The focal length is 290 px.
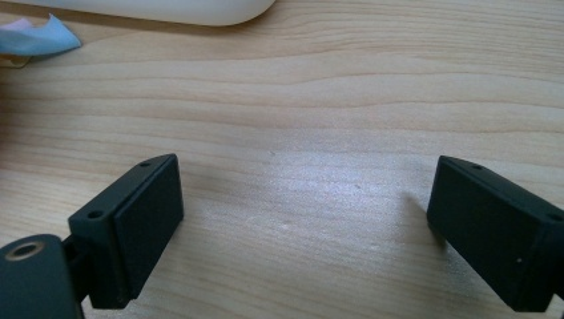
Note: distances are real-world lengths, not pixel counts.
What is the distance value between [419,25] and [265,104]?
8.9 centimetres

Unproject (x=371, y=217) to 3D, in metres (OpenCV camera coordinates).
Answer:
(0.030, 0.020, 0.097)

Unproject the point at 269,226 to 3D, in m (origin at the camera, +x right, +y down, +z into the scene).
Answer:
(-0.004, 0.022, 0.096)

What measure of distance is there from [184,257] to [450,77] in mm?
129

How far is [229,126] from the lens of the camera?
0.374 feet

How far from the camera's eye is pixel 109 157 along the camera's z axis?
10.8 centimetres

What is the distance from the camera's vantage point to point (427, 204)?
100mm

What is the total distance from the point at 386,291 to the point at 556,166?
0.269 ft

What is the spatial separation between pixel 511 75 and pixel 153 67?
159 mm

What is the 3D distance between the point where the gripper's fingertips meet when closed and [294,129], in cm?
1.9

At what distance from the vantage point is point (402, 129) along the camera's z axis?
0.372 ft

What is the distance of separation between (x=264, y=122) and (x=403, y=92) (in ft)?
0.199

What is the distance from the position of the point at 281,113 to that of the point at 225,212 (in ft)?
0.148

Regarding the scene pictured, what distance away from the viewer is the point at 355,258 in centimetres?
9.1

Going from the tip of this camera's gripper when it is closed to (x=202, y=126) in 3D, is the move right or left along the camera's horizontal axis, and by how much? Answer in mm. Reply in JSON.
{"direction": "left", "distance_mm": 40}

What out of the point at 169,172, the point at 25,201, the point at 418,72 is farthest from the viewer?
the point at 418,72

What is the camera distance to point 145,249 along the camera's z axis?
2.68 inches

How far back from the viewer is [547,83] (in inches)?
4.93

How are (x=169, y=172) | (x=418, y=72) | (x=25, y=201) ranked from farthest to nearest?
(x=418, y=72), (x=25, y=201), (x=169, y=172)

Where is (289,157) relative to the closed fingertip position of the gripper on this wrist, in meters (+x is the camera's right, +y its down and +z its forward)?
(-0.006, -0.007, -0.005)

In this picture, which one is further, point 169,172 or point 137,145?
point 137,145

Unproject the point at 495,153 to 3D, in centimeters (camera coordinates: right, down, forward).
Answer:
(8.1, -0.2, 10.9)

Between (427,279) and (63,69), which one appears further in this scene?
(63,69)

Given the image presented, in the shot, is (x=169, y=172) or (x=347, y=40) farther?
(x=347, y=40)

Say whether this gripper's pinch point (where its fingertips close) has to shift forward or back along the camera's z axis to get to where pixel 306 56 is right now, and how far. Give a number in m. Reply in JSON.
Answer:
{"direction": "forward", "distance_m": 0.019}

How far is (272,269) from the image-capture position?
0.090 m

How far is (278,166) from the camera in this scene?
4.18 inches
